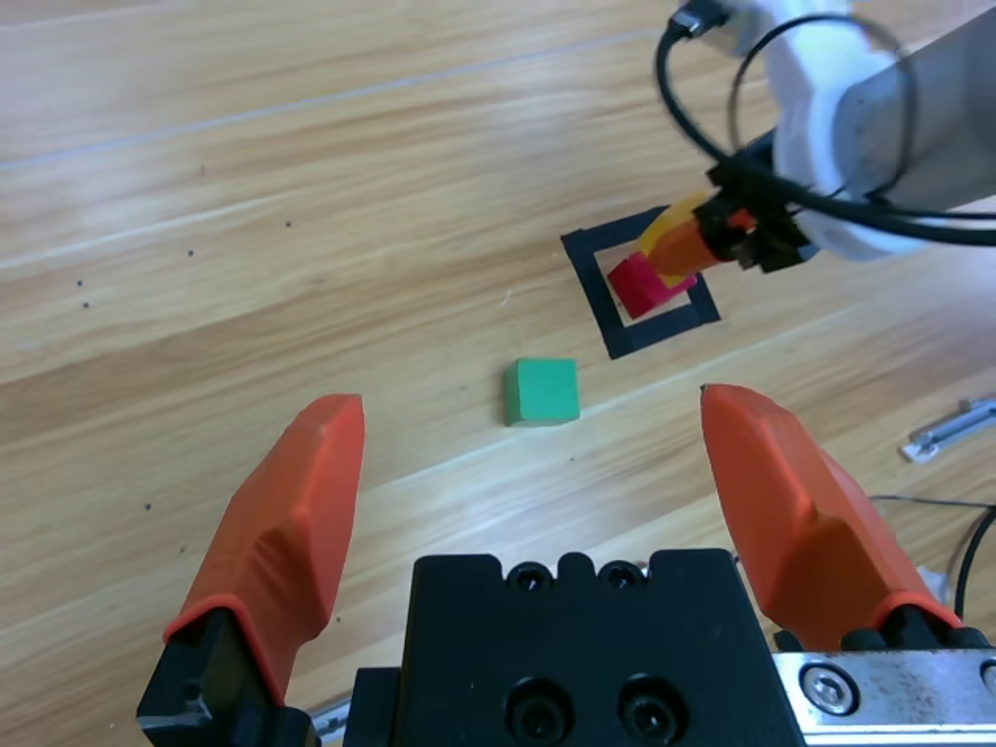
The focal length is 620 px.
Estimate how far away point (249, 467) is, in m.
0.391
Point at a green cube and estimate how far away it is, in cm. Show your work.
Location: (540, 385)
Opposite edges: (504, 394), (577, 389)
Size in pixels = sqrt((577 - 504)**2 + (394 - 389)**2) = 73 px
True size ~ 5.0 cm
Depth = focal length * true size / size in pixels = 620 * 5.0 / 73 = 42.5 cm
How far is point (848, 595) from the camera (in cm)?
8.9
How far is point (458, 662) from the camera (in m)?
0.066
